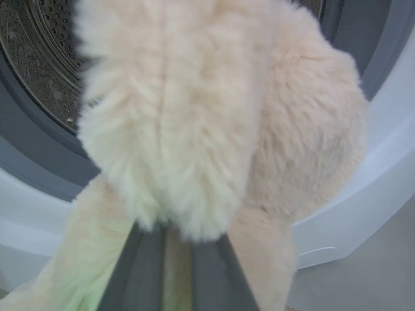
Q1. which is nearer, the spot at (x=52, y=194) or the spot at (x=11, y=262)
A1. The spot at (x=52, y=194).

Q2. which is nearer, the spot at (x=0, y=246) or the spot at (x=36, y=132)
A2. The spot at (x=36, y=132).

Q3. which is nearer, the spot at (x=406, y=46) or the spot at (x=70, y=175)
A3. The spot at (x=406, y=46).

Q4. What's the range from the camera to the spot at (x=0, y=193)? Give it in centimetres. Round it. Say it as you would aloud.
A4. Seventeen centimetres.

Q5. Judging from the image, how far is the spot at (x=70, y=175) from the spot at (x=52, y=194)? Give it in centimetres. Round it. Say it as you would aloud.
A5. Three centimetres.

